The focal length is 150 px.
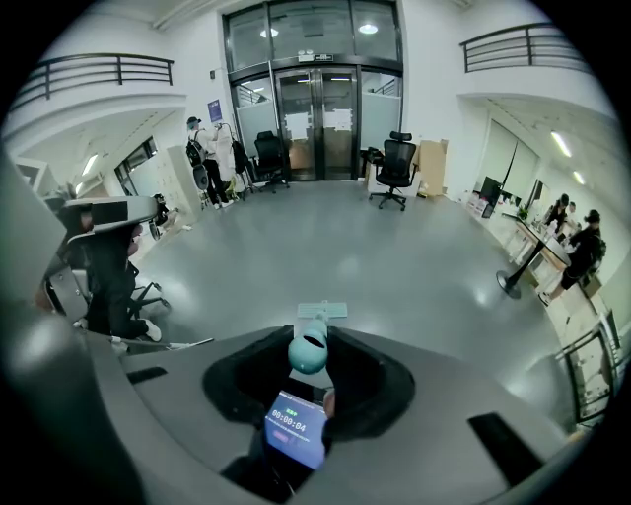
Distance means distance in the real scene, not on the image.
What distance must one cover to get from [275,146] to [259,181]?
37.92 inches

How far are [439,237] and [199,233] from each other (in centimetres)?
359.2

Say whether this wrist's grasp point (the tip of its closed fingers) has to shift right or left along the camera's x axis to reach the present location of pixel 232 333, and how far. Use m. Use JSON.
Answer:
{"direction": "left", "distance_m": 0.648}

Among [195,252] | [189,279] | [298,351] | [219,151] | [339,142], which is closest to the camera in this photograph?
[298,351]

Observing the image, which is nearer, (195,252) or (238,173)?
(195,252)

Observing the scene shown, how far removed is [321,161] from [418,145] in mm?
2055

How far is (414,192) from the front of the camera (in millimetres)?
2559

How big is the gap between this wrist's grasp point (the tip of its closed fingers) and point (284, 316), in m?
1.130

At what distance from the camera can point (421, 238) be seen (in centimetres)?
169.9

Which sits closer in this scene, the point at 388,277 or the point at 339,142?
the point at 388,277

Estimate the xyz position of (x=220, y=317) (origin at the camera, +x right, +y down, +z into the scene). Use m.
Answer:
(-0.817, 0.550, 1.101)

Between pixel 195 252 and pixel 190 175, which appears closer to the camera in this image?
pixel 195 252

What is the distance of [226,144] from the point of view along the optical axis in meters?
2.113

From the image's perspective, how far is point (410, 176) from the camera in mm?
2126

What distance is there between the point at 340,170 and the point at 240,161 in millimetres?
2074

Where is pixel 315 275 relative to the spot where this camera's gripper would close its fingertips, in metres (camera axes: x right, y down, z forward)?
(0.005, 0.157, 1.284)

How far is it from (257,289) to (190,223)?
233.0cm

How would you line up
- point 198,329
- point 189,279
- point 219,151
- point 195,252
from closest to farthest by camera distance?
point 198,329 → point 189,279 → point 195,252 → point 219,151

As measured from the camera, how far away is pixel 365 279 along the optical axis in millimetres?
1322

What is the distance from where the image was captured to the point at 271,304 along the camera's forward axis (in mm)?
1196

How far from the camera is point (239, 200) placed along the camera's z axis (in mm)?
2750

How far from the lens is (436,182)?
254.1 cm

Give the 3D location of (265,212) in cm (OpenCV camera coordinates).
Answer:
(-80.6, -66.5, 231.2)

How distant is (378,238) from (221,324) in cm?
186.0

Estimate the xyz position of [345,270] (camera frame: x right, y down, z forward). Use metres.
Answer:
(0.293, 0.168, 1.413)

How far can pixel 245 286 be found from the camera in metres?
1.333

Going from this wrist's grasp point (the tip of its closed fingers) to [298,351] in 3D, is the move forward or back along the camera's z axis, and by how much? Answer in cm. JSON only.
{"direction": "back", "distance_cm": 2.1}
